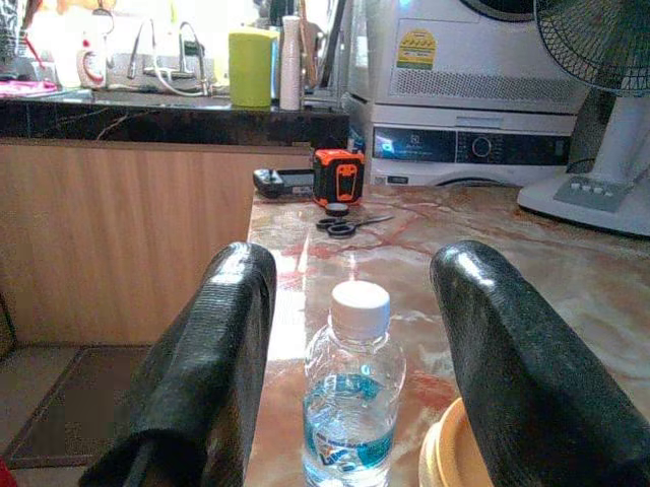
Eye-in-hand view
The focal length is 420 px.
Depth-wise, which is further back, point column 311, row 36 or point column 521, row 314?
point column 311, row 36

Give the pixel coordinates of a bottle.
column 351, row 407

For my depth test, please say which of point column 242, row 21 and point column 625, row 186 is the farther object.
point column 242, row 21

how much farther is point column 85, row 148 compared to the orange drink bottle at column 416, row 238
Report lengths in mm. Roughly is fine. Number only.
Orange drink bottle not visible.

